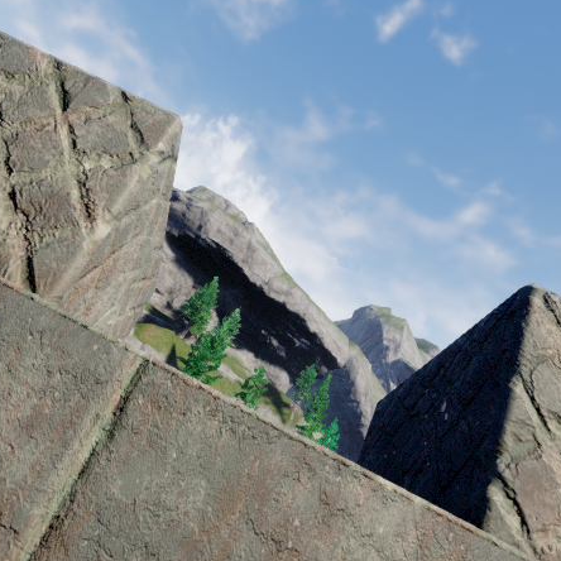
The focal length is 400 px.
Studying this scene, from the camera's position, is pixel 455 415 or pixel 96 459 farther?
pixel 455 415

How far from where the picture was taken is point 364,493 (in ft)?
3.54

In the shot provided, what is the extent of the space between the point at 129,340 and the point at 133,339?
659 mm

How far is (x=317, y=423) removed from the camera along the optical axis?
6321 cm

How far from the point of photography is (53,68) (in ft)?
5.50

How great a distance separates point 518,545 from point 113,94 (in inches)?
90.0

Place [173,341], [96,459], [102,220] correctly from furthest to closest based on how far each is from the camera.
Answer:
[173,341] > [102,220] > [96,459]

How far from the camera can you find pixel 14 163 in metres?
1.52

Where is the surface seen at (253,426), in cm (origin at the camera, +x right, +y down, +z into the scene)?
(-8, 37, 107)

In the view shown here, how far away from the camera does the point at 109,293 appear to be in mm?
1891

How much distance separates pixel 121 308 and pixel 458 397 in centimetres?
171

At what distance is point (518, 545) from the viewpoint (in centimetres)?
146

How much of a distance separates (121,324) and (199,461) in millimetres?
1499

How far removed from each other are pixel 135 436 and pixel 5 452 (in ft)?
0.99

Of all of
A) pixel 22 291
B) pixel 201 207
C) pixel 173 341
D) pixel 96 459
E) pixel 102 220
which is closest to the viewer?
pixel 96 459

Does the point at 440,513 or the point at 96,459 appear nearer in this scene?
the point at 96,459

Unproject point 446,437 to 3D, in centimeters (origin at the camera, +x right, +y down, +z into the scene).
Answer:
(69, 65, 184)

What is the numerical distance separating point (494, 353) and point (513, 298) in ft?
0.83

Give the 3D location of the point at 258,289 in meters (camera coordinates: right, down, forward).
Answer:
(-4.69, 1.47, 78.66)

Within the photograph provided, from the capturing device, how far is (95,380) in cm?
103

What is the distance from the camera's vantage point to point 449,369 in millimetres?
2067

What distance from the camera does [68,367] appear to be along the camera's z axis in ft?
3.38

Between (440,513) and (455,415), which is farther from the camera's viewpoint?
(455,415)
